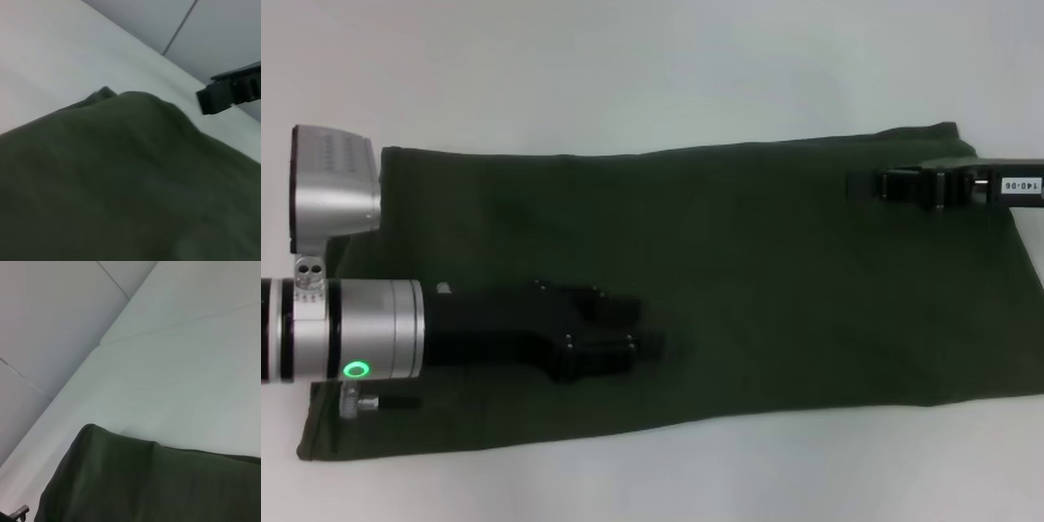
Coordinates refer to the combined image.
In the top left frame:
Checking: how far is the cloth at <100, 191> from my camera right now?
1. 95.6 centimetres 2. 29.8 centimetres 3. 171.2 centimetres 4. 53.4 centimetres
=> 2
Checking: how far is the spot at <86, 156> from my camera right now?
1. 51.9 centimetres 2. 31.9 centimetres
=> 2
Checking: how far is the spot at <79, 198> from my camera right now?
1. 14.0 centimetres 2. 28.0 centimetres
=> 2
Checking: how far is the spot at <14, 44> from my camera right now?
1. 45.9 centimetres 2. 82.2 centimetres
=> 1
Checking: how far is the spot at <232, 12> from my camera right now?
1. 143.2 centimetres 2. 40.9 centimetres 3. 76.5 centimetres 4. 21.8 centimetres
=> 3
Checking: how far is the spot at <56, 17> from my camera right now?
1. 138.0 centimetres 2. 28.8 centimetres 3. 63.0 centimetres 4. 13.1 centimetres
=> 3
